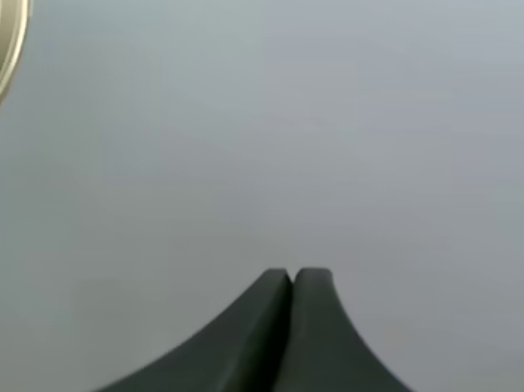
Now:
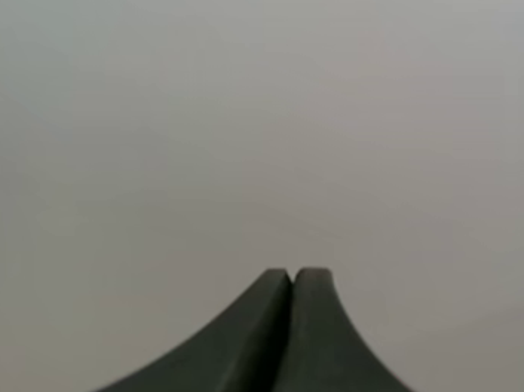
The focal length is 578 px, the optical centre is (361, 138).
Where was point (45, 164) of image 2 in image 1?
[9, 214]
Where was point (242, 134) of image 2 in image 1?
[217, 178]
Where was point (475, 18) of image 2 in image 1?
[459, 51]
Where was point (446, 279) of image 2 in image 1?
[437, 328]
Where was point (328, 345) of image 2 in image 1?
on the gripper
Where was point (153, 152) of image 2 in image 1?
[123, 199]
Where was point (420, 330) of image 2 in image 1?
[412, 382]
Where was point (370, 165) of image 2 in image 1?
[353, 208]
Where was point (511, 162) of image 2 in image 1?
[502, 202]
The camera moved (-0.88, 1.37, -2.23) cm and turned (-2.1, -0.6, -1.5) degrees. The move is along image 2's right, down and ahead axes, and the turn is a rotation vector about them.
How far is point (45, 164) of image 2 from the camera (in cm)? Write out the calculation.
Same point in image 1: (9, 214)
Lens distortion: small
With the camera's turn undone = (9, 214) rotated by (2.1, 0.6, 1.5) degrees = (17, 183)
Disparity in x = 17 - 45 = -28 px
Pixels from centre = 17 - 361 = -344 px
Depth = (focal length * move right - pixels from centre * move ahead) / disparity = (578 * (-0.88) - (-344) * (-2.23)) / (-28) = (-508.64 - 767.12) / (-28) = -1275.76 / (-28) = 45.6 cm
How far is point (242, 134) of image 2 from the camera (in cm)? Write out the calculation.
Same point in image 1: (217, 178)
Lens distortion: small
With the camera's turn undone = (217, 178) rotated by (2.1, 0.6, 1.5) degrees = (223, 153)
Disparity in x = 223 - 242 = -19 px
Pixels from centre = 223 - 361 = -138 px
Depth = (focal length * move right - pixels from centre * move ahead) / disparity = (578 * (-0.88) - (-138) * (-2.23)) / (-19) = (-508.64 - 307.74) / (-19) = -816.38 / (-19) = 43.0 cm
